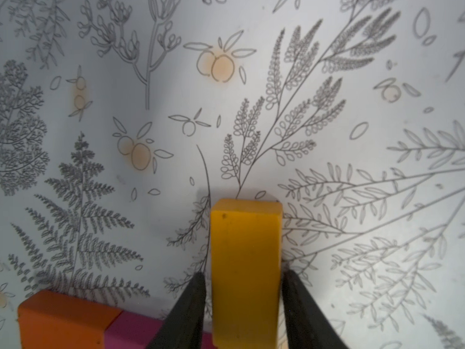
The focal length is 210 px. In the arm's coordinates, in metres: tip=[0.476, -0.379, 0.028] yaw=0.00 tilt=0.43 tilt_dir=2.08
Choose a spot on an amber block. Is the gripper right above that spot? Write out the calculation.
Amber block: at (245, 267)
Spot straight below the gripper: (242, 281)
Gap right in the image ≈ 0.003 m
Gap up in the image ≈ 0.011 m
Image right, in the arm's axes = (cos(yaw), sin(yaw)) = (cos(0.00), sin(0.00)) = (1.000, 0.000)
Image up, in the arm's axes = (-sin(yaw), cos(yaw)) = (0.000, 1.000)
Move = gap right * image right + gap up * image up = 0.003 * (1.000, 0.000) + 0.011 * (0.000, 1.000) = (0.003, 0.011) m
Goal = tip + move = (0.476, -0.379) + (0.003, 0.011) = (0.479, -0.368) m
Distance to move = sqrt(0.003^2 + 0.011^2) = 0.011 m
Lined up (within 0.02 m)? 0.011 < 0.02, so yes
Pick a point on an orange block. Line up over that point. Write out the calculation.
Orange block: at (62, 318)
Spot straight below the gripper: (242, 281)
Gap right in the image ≈ -0.100 m
Gap up in the image ≈ -0.031 m
Image right, in the arm's axes = (cos(yaw), sin(yaw)) = (cos(0.00), sin(0.00)) = (1.000, 0.000)
Image up, in the arm's axes = (-sin(yaw), cos(yaw)) = (0.000, 1.000)
Move = gap right * image right + gap up * image up = -0.100 * (1.000, 0.000) + (-0.031) * (0.000, 1.000) = (-0.100, -0.031) m
Goal = tip + move = (0.476, -0.379) + (-0.100, -0.031) = (0.376, -0.410) m
Distance to move = sqrt((-0.100)^2 + (-0.031)^2) = 0.105 m
Lined up before moving (within 0.02 m)? 0.105 >= 0.02, so no
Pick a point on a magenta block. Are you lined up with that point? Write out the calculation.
Magenta block: at (132, 329)
Spot straight below the gripper: (242, 281)
Gap right in the image ≈ -0.060 m
Gap up in the image ≈ -0.034 m
Image right, in the arm's axes = (cos(yaw), sin(yaw)) = (cos(0.00), sin(0.00)) = (1.000, 0.000)
Image up, in the arm's axes = (-sin(yaw), cos(yaw)) = (0.000, 1.000)
Move = gap right * image right + gap up * image up = -0.060 * (1.000, 0.000) + (-0.034) * (0.000, 1.000) = (-0.060, -0.034) m
Goal = tip + move = (0.476, -0.379) + (-0.060, -0.034) = (0.416, -0.413) m
Distance to move = sqrt((-0.060)^2 + (-0.034)^2) = 0.069 m
Lined up (within 0.02 m)? 0.069 >= 0.02, so no
